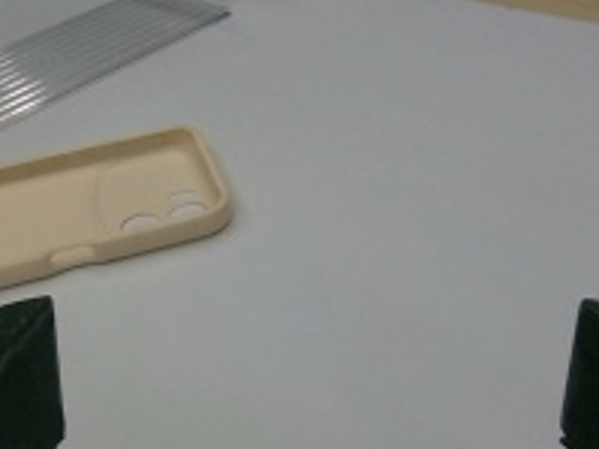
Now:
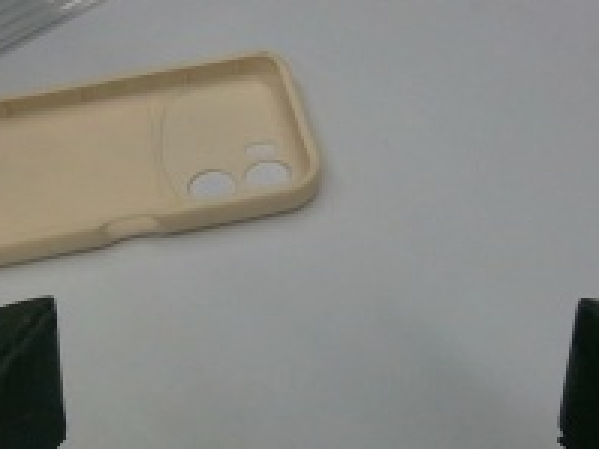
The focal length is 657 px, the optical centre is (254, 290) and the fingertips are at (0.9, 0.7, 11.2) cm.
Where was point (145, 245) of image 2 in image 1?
[85, 272]
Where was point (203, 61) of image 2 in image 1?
[130, 136]
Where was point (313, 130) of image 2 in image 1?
[223, 176]
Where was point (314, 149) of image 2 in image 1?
[225, 187]
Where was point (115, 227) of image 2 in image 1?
[58, 257]
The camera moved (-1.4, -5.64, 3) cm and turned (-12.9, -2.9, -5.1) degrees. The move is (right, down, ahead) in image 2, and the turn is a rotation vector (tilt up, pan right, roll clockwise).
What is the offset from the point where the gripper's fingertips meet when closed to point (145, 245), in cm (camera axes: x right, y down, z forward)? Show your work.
Same point in image 1: (85, 272)
Lens distortion: small
Without the rotation = (85, 272) rotated by (12.9, 2.9, 5.1) degrees = (124, 108)
Parallax in y = 108 − 245 = -137 px
Pixels from centre = 108 − 290 = -182 px
Depth = (focal length × move down − pixels from centre × move ahead) ÷ parallax = (657 × (-5.64) − (-182) × 3) ÷ (-137) = (-3705.48 − (-546)) ÷ (-137) = -3159.48 ÷ (-137) = 23.1 cm
Right of the camera = (x − centre x) × depth ÷ focal length = (145 − 254) × 23.1 ÷ 657 = -3.8 cm
Down from the camera = (y − centre y) × depth ÷ focal length = (245 − 290) × 23.1 ÷ 657 = -1.6 cm
Offset = (right, down, depth) − fingertips = (-3.8, -1.6, 23.1) − (0.9, 0.7, 11.2) = (-4.7, -2.3, 11.9) cm
Would closing now pinch that exact spot? no
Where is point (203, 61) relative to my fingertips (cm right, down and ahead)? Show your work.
Same point in image 1: (130, 136)
Lens distortion: small
Without the rotation = (130, 136) rotated by (12.9, 2.9, 5.1) degrees = (177, -40)
Parallax in y = -40 − 61 = -101 px
Pixels from centre = -40 − 290 = -330 px
Depth = (focal length × move down − pixels from centre × move ahead) ÷ parallax = (657 × (-5.64) − (-330) × 3) ÷ (-101) = (-3705.48 − (-990)) ÷ (-101) = -2715.48 ÷ (-101) = 26.9 cm
Right of the camera = (x − centre x) × depth ÷ focal length = (203 − 254) × 26.9 ÷ 657 = -2.1 cm
Down from the camera = (y − centre y) × depth ÷ focal length = (61 − 290) × 26.9 ÷ 657 = -9.4 cm
Offset = (right, down, depth) − fingertips = (-2.1, -9.4, 26.9) − (0.9, 0.7, 11.2) = (-3.0, -10.1, 15.7) cm
Would closing now pinch that exact spot? no
